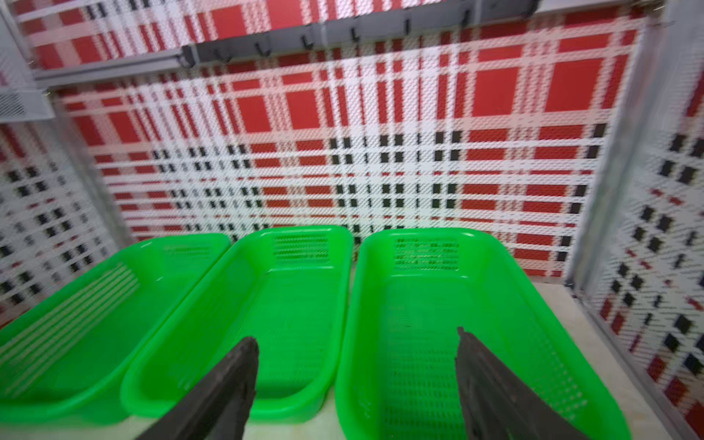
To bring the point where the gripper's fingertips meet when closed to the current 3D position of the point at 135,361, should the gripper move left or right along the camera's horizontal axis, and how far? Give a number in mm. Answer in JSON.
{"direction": "left", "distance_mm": 280}

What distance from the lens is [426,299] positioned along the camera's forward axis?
18.67 inches

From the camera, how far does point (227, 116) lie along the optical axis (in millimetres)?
553

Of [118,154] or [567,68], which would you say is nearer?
[567,68]

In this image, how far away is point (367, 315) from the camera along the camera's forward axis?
38.1 centimetres

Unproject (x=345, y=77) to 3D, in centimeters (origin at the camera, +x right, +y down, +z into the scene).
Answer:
(-2.1, -24.5, 46.7)

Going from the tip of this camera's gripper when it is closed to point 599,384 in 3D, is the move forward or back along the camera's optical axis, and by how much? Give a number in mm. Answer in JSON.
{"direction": "forward", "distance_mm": 141}

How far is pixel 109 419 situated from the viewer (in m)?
0.330

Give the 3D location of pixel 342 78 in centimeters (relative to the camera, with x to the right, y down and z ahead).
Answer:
(-2.7, -24.4, 46.9)

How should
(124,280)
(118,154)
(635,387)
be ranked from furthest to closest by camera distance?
(118,154)
(124,280)
(635,387)

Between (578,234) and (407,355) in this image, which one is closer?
(407,355)

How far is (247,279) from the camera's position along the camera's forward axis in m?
0.541

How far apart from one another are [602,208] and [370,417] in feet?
1.657

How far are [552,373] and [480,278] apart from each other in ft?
0.688

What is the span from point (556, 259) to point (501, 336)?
0.246 metres

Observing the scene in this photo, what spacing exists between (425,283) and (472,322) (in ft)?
0.373

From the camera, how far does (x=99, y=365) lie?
1.381ft

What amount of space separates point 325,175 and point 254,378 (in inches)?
19.85

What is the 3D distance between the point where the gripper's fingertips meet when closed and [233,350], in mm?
43

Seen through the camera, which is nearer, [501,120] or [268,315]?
[501,120]

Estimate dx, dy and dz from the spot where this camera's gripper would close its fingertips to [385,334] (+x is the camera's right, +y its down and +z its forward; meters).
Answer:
(0.051, 0.138, 0.322)

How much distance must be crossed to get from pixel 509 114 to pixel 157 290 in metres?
0.821

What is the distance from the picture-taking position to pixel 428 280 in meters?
0.518

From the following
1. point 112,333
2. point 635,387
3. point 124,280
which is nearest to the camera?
point 635,387

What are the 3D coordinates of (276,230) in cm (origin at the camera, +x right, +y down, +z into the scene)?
(-19.0, 3.4, 58.5)

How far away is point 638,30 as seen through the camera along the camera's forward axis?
1.158 feet

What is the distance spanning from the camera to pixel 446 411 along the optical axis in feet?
1.025
